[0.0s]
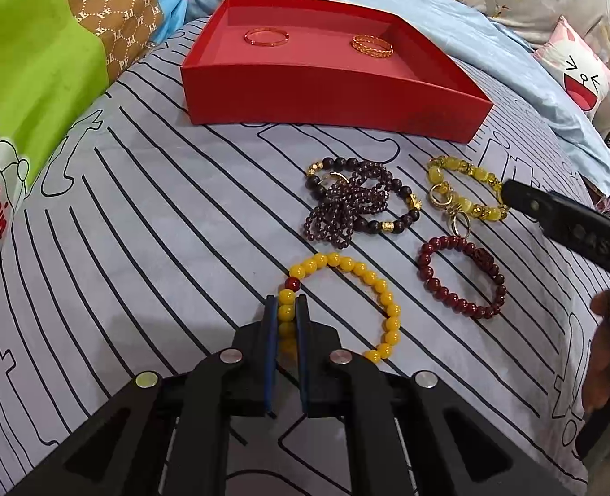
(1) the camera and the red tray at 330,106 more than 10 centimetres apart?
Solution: Yep
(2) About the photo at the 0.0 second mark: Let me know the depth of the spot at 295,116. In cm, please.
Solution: 17.9
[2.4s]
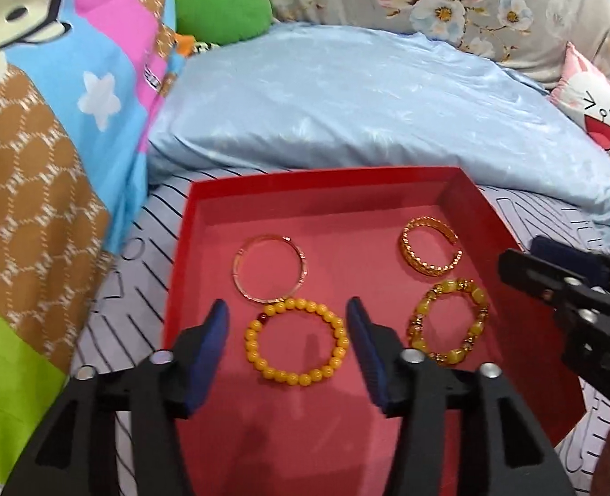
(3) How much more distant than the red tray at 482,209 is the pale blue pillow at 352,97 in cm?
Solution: 13.6
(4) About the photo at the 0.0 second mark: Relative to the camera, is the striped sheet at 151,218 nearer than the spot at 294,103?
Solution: Yep
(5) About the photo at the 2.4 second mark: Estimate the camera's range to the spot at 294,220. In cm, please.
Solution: 23.7
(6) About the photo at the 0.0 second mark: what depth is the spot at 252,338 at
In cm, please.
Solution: 8.7
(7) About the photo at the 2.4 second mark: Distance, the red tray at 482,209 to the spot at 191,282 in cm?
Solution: 23.8
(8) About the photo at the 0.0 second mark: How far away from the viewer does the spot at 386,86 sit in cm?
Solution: 15.8
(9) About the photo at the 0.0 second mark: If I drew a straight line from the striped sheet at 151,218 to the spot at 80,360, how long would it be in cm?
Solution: 9.1
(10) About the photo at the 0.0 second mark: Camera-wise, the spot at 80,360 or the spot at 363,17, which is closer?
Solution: spot at 80,360
